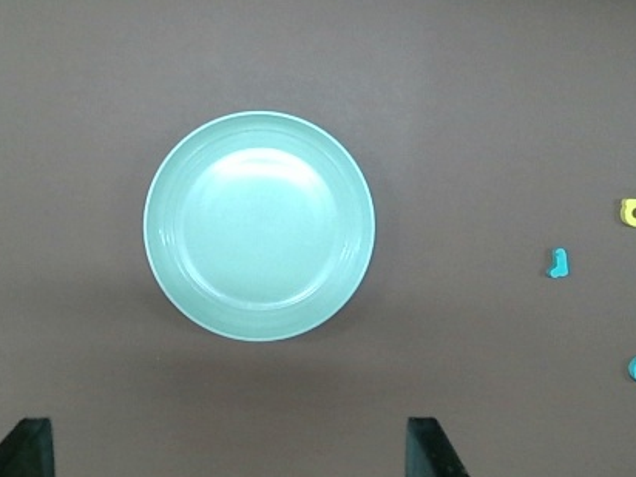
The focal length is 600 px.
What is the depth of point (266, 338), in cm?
51.4
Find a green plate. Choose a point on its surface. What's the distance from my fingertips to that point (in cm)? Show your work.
Where the fingertips would meet: pixel (231, 430), depth ≈ 16.4 cm
Green plate: pixel (258, 212), depth ≈ 52.9 cm
Ahead = object depth - fingertip depth = 52.9 - 16.4 = 36.5 cm
Right of the fingertips ≈ 0.1 cm
Down from the fingertips ≈ -5.5 cm
Total distance = √(ahead² + right² + down²) = √(36.5² + 0.1² + (-5.5)²) = 36.9 cm
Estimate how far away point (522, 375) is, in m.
0.54
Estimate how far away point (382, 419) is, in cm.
53.9
